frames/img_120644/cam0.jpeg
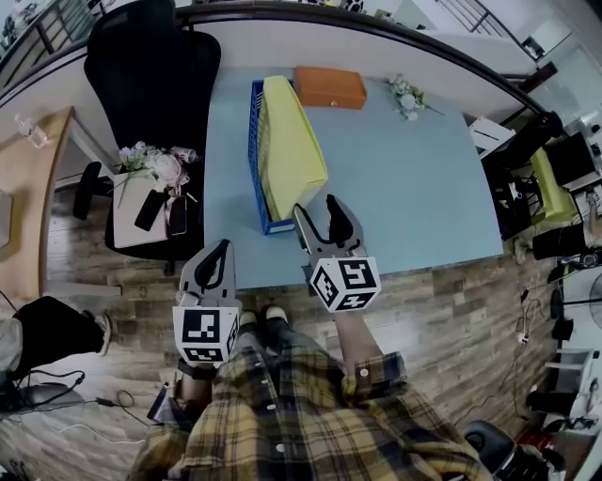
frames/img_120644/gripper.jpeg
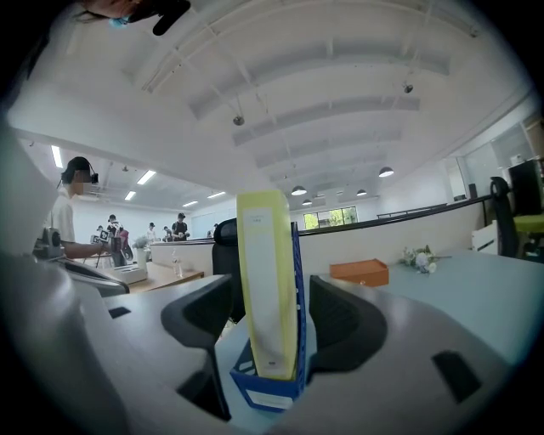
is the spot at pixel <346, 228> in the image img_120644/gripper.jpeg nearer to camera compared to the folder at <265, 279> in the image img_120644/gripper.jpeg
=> no
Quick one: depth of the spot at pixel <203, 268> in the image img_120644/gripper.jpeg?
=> 95.4 cm
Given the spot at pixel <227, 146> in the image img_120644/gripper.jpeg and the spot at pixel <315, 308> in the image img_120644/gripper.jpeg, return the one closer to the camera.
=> the spot at pixel <315, 308> in the image img_120644/gripper.jpeg
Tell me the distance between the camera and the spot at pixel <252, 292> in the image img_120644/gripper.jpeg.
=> 10.6 cm
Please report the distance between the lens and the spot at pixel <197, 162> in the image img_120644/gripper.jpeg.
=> 256.2 cm
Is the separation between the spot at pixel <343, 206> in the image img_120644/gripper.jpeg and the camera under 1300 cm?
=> yes
